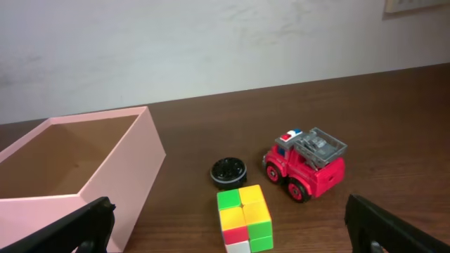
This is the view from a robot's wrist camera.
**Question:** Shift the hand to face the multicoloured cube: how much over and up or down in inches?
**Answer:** Right 0.8 inches, down 4.2 inches

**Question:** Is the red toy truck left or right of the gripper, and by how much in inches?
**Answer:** Right 3.9 inches

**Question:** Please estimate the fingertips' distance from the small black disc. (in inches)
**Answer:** Roughly 9.4 inches

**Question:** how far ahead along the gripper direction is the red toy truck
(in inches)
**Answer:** Roughly 6.3 inches

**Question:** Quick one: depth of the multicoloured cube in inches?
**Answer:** Roughly 8.9 inches

